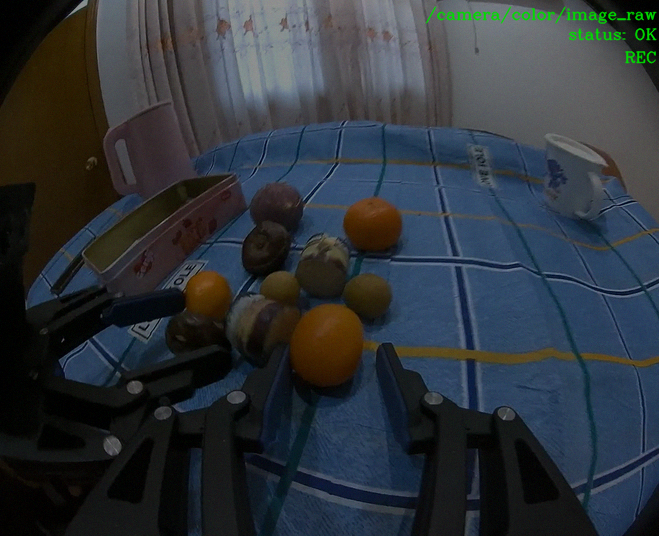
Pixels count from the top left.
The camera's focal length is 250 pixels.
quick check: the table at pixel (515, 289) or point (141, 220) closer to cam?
the table at pixel (515, 289)

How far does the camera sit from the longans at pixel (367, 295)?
14.0 centimeters

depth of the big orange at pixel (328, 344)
10.4 centimeters

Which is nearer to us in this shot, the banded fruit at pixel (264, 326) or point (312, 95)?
the banded fruit at pixel (264, 326)

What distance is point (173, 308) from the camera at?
14.2 centimeters

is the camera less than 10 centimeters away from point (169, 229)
nope

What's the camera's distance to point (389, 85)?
134.0 centimeters

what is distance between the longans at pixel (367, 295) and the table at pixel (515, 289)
10.7 centimeters

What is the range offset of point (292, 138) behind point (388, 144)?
6.4 centimeters

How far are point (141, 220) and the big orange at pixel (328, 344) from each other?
35.6 centimeters

